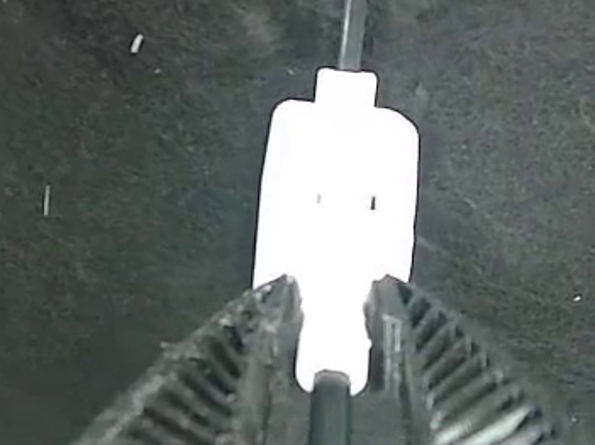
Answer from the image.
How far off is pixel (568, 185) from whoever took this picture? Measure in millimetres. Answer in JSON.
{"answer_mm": 151}
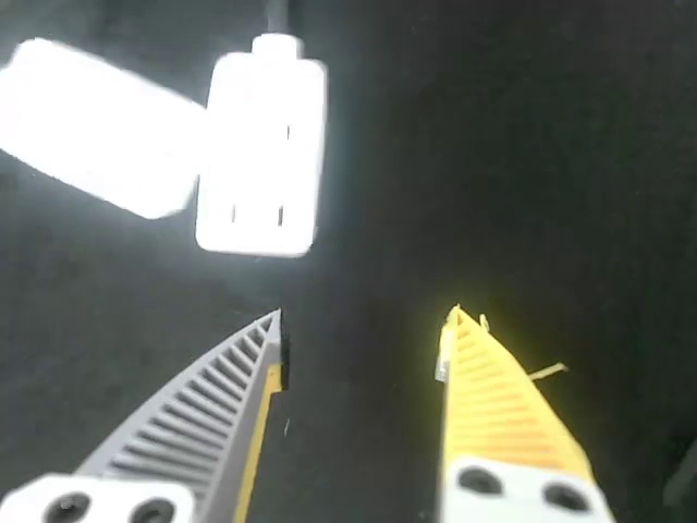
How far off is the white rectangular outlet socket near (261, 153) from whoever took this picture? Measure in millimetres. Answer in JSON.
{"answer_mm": 127}
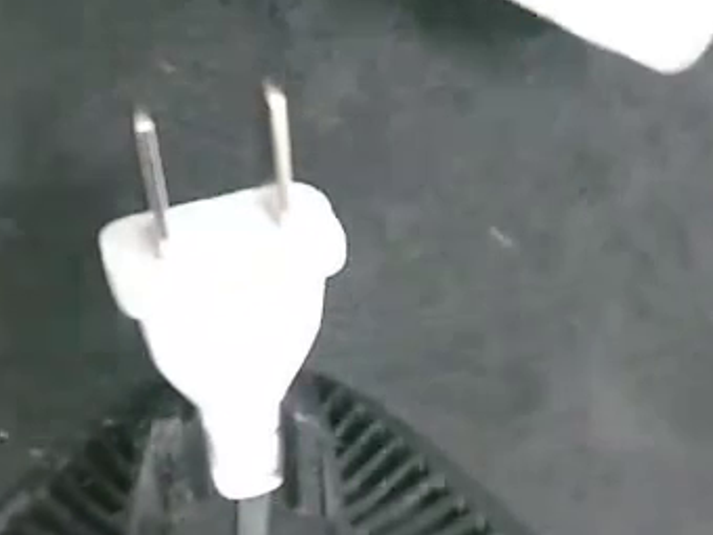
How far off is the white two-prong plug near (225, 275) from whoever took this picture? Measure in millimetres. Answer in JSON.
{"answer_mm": 108}
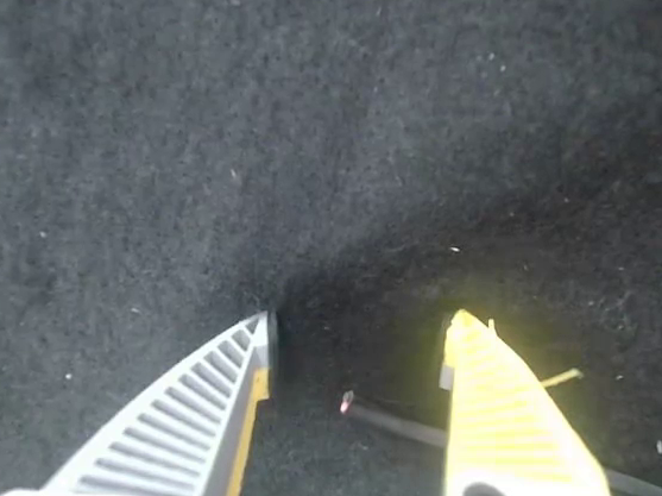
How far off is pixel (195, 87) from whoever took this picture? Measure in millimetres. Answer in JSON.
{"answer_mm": 109}
